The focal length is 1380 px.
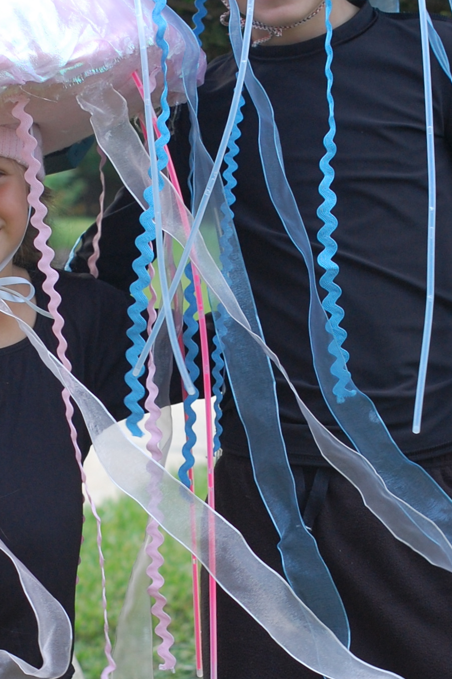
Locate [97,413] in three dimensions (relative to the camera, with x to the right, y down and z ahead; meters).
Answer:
(-0.18, 0.10, 1.88)

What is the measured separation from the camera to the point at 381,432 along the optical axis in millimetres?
1952

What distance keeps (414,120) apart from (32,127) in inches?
22.5

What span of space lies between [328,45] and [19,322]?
58 centimetres

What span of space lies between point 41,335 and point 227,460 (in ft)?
1.15

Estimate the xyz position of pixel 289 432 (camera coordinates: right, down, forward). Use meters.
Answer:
(0.09, 0.14, 2.05)

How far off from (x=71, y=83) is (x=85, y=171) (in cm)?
1571

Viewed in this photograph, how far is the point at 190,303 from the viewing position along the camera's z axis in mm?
2120

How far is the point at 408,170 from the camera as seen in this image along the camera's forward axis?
6.71 ft

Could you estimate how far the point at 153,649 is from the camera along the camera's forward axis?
7.06 feet

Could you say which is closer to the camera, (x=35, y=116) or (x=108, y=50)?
(x=108, y=50)

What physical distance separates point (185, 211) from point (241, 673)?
0.71m

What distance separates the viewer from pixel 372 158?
2.04 meters

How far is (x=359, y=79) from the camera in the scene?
2.05m

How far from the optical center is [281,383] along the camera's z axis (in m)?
2.07

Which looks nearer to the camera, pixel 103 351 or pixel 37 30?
pixel 37 30

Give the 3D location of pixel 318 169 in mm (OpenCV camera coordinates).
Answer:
(136, -249, 2045)

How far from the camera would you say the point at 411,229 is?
2.05m

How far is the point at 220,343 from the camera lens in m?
2.01

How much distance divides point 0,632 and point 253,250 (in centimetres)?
68
